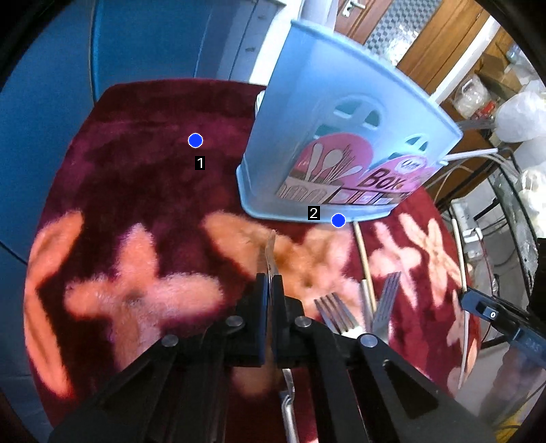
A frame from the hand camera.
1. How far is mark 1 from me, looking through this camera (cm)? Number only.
18.9
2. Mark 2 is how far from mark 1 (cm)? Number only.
16.2
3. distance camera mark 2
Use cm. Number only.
19.3
